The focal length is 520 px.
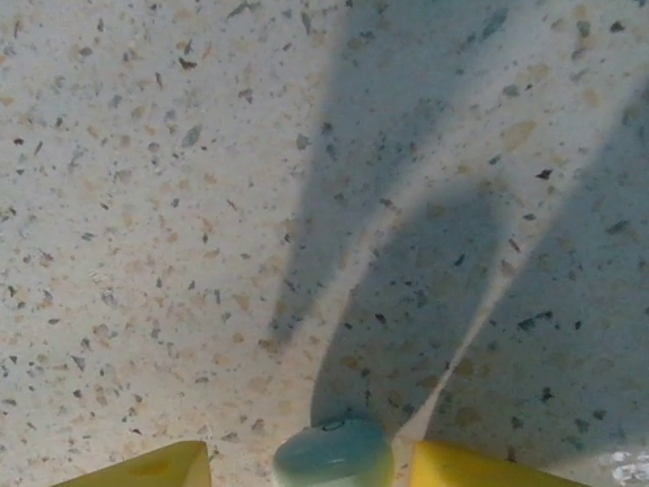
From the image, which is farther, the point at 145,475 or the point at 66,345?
the point at 66,345

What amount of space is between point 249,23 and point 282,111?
16 millimetres

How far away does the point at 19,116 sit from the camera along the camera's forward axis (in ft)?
0.334

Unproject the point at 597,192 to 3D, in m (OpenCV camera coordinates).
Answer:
(0.041, -0.008, 0.080)

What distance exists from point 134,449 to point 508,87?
98 millimetres

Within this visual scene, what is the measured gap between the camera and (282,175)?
0.091 metres

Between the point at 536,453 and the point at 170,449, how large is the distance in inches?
2.42

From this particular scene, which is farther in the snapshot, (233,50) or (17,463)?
(17,463)

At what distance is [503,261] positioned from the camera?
84mm

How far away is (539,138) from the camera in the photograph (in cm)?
8.1

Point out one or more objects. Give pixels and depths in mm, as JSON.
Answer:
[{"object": "table", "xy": [78, 219], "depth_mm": 101}]

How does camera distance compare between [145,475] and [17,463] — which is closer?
[145,475]

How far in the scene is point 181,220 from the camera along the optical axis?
96mm

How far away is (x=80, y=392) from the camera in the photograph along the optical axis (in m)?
0.106

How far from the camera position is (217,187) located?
94mm

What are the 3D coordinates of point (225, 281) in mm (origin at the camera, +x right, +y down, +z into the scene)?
(-18, 7, 95)

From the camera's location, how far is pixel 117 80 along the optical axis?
3.78 inches
